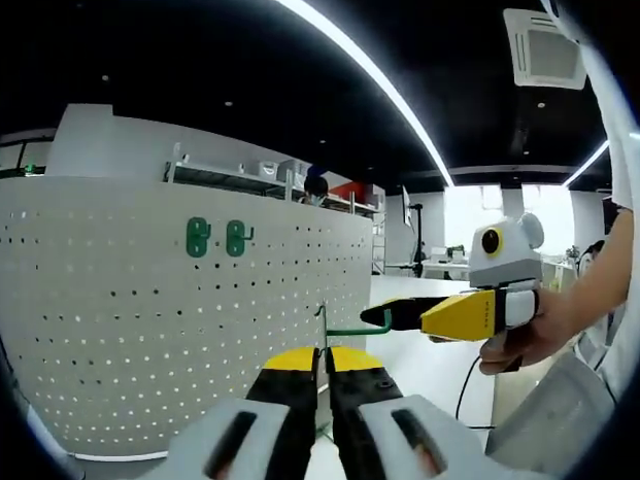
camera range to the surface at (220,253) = 9.4 in
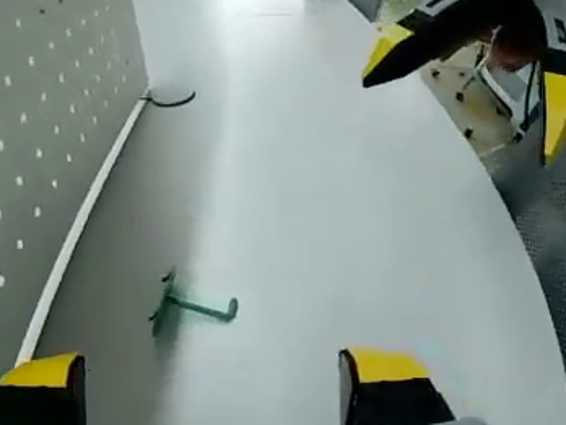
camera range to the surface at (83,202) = 9.0 in
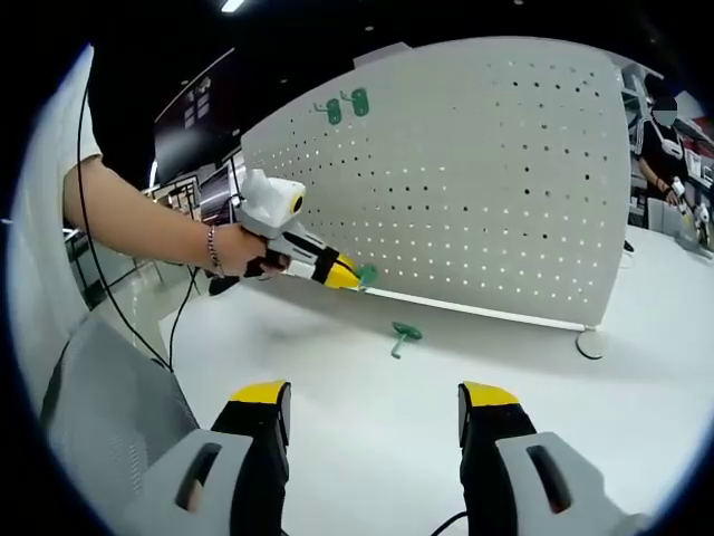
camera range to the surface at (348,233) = 15.6 in
